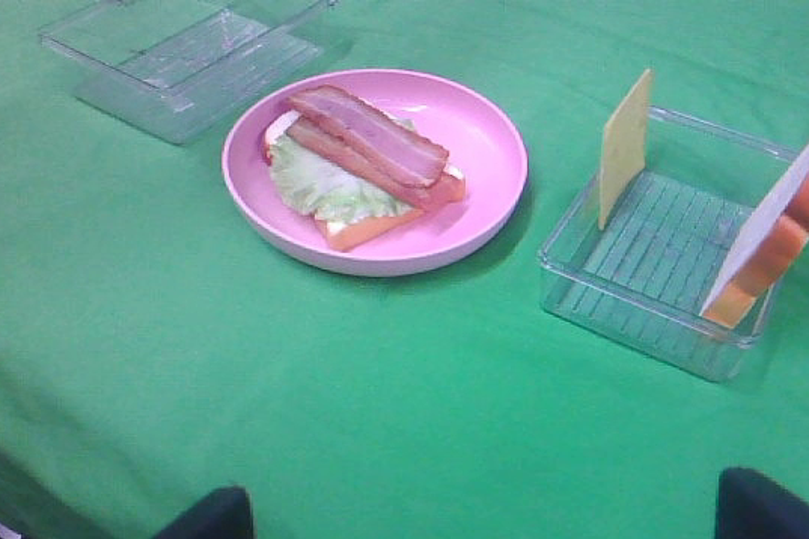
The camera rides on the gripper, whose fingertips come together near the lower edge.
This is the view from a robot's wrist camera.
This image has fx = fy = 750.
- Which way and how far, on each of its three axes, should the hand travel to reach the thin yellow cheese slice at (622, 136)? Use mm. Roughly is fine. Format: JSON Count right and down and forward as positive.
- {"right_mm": 110, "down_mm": -15, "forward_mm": 424}
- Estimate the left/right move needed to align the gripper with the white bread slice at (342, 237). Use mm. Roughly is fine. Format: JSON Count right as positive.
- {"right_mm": -76}
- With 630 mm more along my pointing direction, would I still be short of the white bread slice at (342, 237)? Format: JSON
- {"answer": false}
